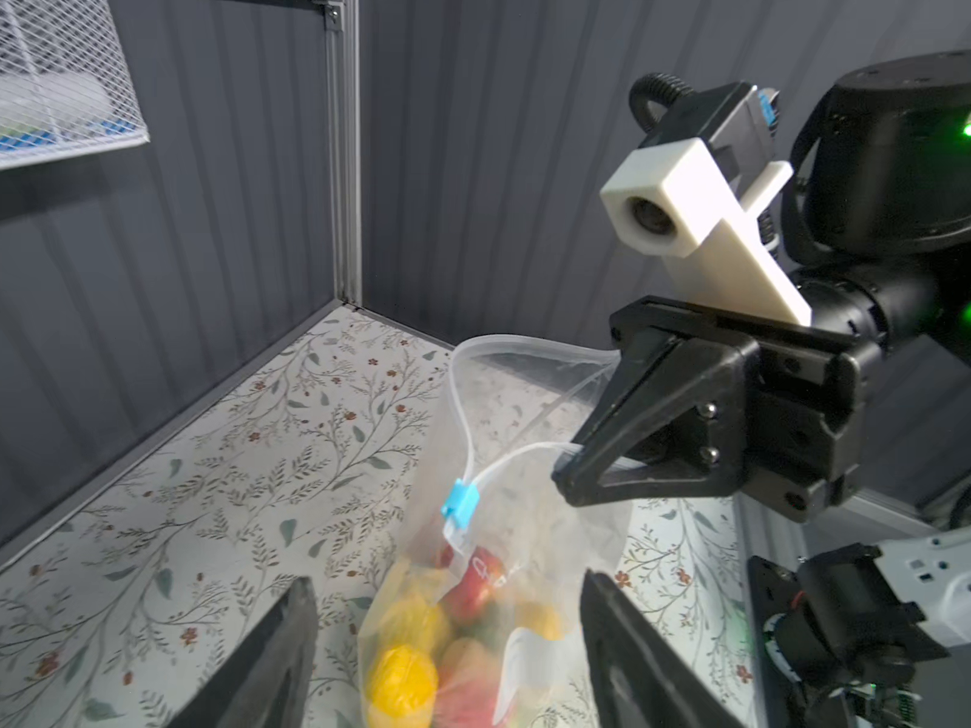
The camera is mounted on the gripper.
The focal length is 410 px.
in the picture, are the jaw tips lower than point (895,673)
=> no
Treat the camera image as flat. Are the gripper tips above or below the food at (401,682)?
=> above
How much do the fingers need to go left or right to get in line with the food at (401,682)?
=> left 3.1 cm
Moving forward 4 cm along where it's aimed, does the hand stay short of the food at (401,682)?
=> yes
